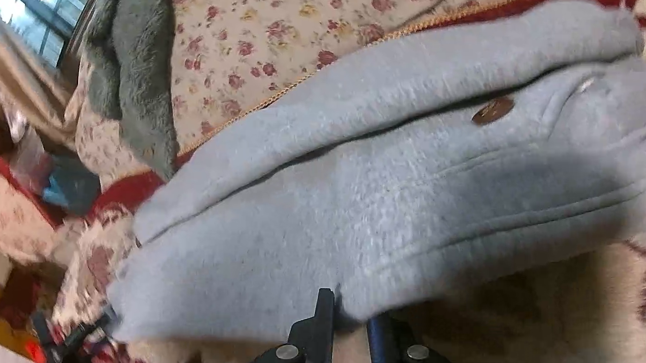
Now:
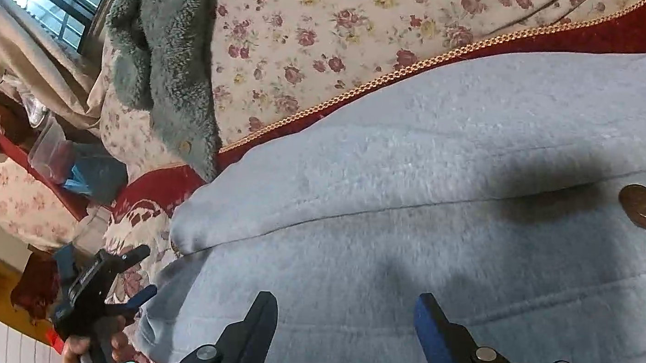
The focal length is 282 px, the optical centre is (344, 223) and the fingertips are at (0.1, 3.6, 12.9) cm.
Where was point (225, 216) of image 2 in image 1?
[173, 203]
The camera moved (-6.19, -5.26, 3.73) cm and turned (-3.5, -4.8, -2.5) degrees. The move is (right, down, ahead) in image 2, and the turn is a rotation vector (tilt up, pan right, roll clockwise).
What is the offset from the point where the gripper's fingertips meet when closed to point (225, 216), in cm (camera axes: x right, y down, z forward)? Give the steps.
In image 1: (173, 203)
Lens distortion: too large to triangulate
Estimated depth ≈ 32.9 cm
Right of the camera ≈ -14.7 cm
Down from the camera ≈ -0.9 cm
From the fingertips = (right, down, depth) − fingertips = (-14.7, -0.9, 32.9) − (0.1, 3.6, 12.9) = (-14.8, -4.5, 20.0) cm
Between the fingers? no
